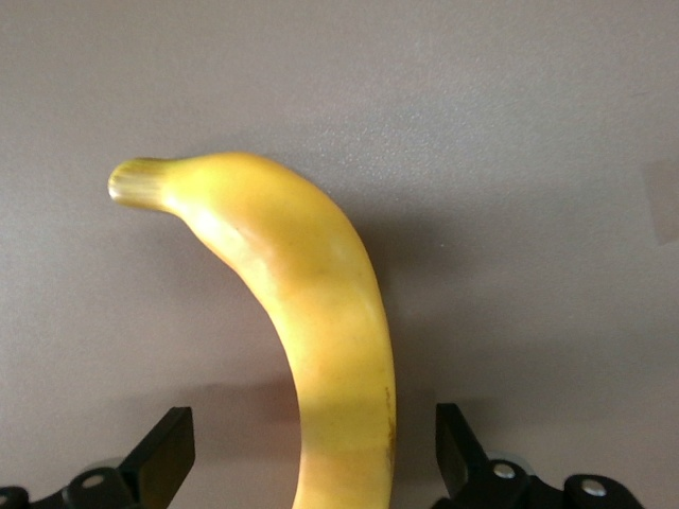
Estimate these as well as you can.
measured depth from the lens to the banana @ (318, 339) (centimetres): 12
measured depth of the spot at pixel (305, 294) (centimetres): 12
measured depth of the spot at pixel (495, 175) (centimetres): 14
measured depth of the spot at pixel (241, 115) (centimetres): 15
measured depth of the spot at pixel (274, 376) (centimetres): 16
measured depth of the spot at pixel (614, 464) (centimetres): 16
